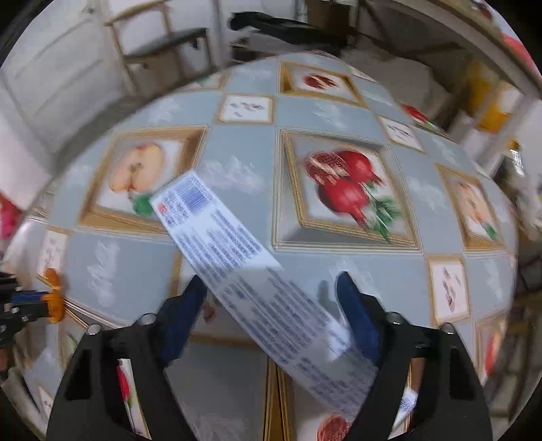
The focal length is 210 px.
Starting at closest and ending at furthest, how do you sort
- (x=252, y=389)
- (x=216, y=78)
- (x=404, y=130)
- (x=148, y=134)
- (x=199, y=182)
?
1. (x=252, y=389)
2. (x=199, y=182)
3. (x=148, y=134)
4. (x=404, y=130)
5. (x=216, y=78)

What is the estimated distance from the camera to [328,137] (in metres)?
0.205

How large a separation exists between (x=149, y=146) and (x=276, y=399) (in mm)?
262

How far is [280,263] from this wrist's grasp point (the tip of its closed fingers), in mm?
20

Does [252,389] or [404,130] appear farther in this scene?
[404,130]

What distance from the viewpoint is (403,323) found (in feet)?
0.220

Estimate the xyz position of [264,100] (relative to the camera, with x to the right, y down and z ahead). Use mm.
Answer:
(-5, -158, 233)

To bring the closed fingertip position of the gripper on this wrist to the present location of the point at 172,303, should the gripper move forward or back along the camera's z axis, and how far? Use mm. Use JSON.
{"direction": "back", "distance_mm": 47}

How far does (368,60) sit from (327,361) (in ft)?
3.218

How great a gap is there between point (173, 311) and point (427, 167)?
29.2 cm

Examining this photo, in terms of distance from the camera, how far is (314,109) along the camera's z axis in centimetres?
23.0

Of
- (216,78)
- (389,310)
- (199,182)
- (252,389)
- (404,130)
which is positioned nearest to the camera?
(252,389)

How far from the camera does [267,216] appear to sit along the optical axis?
16.1cm

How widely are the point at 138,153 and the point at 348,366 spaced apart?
0.277 m

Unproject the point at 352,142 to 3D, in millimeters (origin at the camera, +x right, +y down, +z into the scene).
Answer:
(93, -90, 205)

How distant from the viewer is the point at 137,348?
2.11 inches

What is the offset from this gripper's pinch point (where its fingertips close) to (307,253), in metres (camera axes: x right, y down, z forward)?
(0.027, -0.015, 0.020)

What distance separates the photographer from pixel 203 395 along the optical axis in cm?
10.2

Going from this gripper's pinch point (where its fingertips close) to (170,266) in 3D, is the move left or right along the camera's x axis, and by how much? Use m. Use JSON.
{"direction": "left", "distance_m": 0.074}

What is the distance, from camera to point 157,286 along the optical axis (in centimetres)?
13.4

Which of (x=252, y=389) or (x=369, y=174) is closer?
(x=252, y=389)

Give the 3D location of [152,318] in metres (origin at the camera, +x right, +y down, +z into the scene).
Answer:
(-0.048, 0.039, 0.071)

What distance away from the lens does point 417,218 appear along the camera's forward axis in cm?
16.6

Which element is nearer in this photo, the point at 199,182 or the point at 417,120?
the point at 199,182

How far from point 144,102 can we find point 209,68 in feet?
1.551

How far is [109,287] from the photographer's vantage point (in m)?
0.130

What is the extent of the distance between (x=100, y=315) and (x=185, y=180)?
0.470ft
